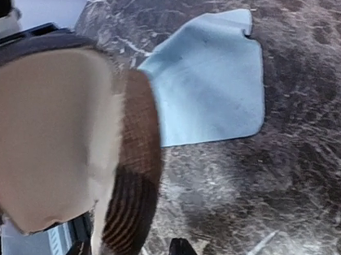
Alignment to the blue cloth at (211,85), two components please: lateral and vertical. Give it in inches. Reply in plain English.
The end effector points straight at the blue cloth at (211,85) after shifting 2.6 in to the right and 0.4 in up.
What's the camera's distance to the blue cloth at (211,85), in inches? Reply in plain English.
The camera depth at the blue cloth at (211,85) is 8.8 in.
